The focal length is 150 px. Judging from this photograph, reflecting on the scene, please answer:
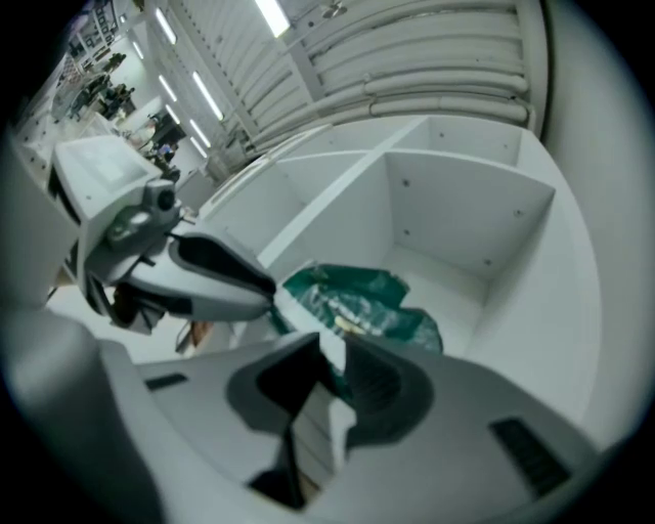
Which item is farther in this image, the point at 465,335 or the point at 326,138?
the point at 326,138

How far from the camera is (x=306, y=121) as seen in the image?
1.300 meters

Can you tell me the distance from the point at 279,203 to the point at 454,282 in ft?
1.925

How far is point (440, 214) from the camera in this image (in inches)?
9.43

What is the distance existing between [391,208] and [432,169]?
4.70 inches

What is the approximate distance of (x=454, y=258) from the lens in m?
0.285

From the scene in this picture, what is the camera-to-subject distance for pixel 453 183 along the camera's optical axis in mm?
183

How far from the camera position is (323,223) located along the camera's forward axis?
0.618 feet

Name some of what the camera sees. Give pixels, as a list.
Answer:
- pack [363, 302]

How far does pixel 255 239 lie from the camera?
0.532 m

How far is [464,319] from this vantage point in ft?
0.776

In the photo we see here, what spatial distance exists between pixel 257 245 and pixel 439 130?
2.329 ft

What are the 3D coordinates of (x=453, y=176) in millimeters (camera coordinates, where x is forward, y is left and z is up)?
(175, -181, 121)

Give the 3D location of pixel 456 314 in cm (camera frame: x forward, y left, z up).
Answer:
(24.8, -25.3, -11.3)

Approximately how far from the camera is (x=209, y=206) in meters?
0.511

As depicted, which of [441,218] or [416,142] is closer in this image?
[441,218]

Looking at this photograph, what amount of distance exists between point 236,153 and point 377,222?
4.105 m
